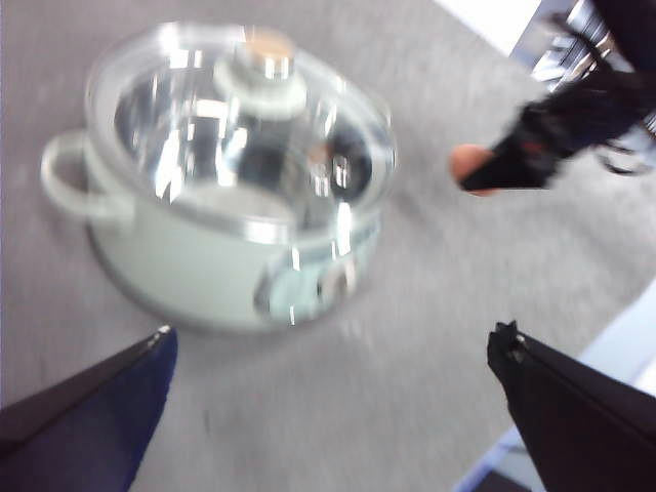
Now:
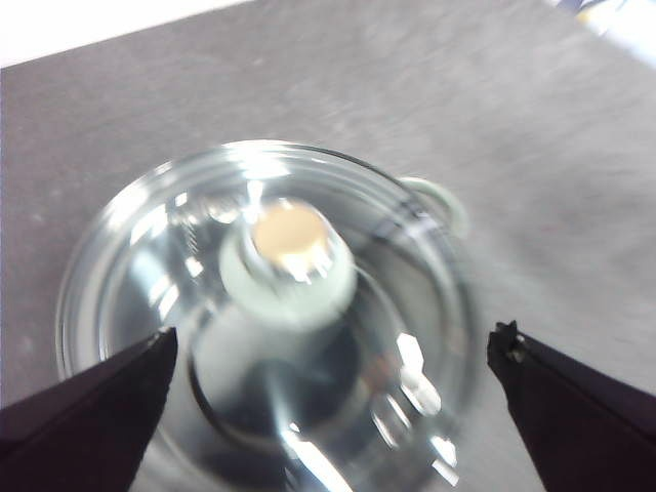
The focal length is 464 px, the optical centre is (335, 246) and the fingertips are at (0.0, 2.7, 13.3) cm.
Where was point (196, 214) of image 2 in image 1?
[202, 68]
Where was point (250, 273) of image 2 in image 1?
[237, 73]
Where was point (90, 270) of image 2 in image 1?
[117, 78]
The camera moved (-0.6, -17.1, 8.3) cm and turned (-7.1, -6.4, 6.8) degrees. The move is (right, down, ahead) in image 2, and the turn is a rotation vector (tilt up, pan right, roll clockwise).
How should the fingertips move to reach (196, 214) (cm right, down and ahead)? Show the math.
Match in image 1: (202, 68)
Lens distortion: small
Without the rotation = (202, 68) rotated by (7.1, 6.4, -6.8) degrees = (227, 20)
Disparity in y = 20 - 214 = -194 px
Pixels from centre = 20 - 246 = -226 px
Depth = (focal length * move down - pixels from centre * move ahead) / disparity = (464 * (-17.1) - (-226) * 8.3) / (-194) = (-7934.4 - (-1875.8)) / (-194) = -6058.6 / (-194) = 31.2 cm
Right of the camera = (x - centre x) * depth / focal length = (196 - 335) * 31.2 / 464 = -9.3 cm
Down from the camera = (y - centre y) * depth / focal length = (214 - 246) * 31.2 / 464 = -2.2 cm
Offset = (right, down, depth) - fingertips = (-9.3, -2.2, 31.2) - (0.0, 2.7, 13.3) = (-9.3, -4.9, 17.9) cm
Between the fingers? no
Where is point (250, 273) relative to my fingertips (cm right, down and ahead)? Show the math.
Match in image 1: (237, 73)
Lens distortion: small
Without the rotation = (237, 73) rotated by (7.1, 6.4, -6.8) degrees = (262, 19)
Disparity in y = 19 - 273 = -254 px
Pixels from centre = 19 - 246 = -227 px
Depth = (focal length * move down - pixels from centre * move ahead) / disparity = (464 * (-17.1) - (-227) * 8.3) / (-254) = (-7934.4 - (-1884.1)) / (-254) = -6050.3 / (-254) = 23.8 cm
Right of the camera = (x - centre x) * depth / focal length = (250 - 335) * 23.8 / 464 = -4.4 cm
Down from the camera = (y - centre y) * depth / focal length = (273 - 246) * 23.8 / 464 = 1.4 cm
Offset = (right, down, depth) - fingertips = (-4.4, 1.4, 23.8) - (0.0, 2.7, 13.3) = (-4.4, -1.3, 10.5) cm
Between the fingers? no
